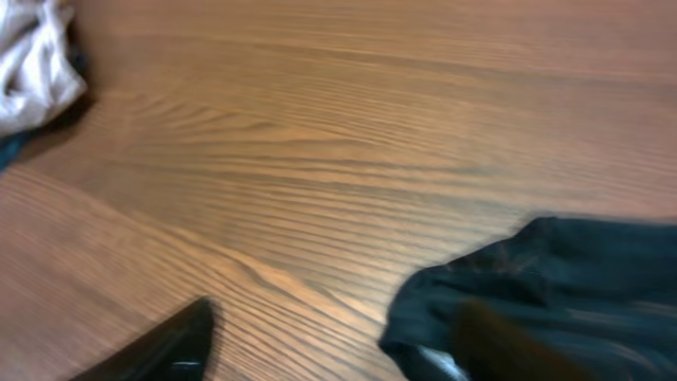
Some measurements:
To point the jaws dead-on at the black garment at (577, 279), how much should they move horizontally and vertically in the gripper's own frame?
right by 5.3 inches / down by 2.1 inches
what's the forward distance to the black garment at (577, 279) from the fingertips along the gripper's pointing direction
3.2 inches
